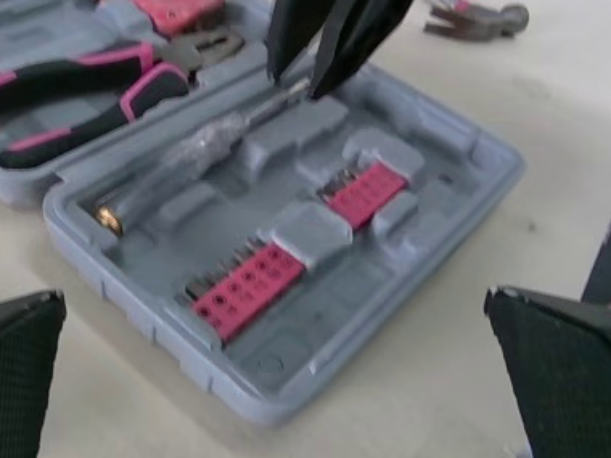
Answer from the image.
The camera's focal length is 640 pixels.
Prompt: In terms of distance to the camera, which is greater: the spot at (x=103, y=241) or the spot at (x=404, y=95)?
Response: The spot at (x=404, y=95).

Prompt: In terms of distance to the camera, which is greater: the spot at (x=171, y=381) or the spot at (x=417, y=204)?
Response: The spot at (x=417, y=204).

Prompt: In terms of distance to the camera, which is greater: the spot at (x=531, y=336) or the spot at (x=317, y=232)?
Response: The spot at (x=317, y=232).

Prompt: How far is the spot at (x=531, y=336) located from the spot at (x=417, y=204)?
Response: 186 millimetres.

